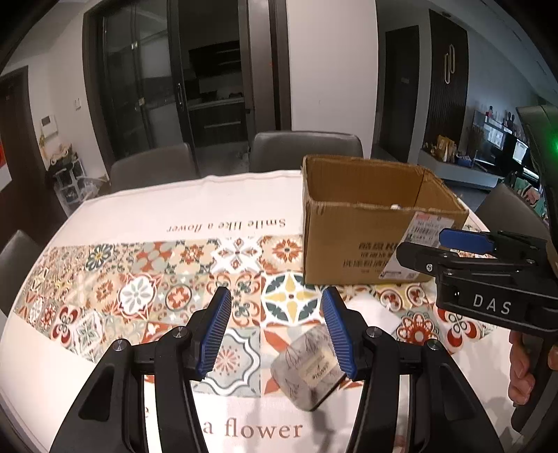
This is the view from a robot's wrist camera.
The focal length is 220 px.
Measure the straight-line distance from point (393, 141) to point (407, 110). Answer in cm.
62.3 cm
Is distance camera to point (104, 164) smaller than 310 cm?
yes
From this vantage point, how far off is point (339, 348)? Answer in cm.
7.9 cm
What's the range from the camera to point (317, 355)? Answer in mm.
221 mm
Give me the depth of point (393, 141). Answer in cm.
266.8 cm
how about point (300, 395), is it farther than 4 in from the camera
yes
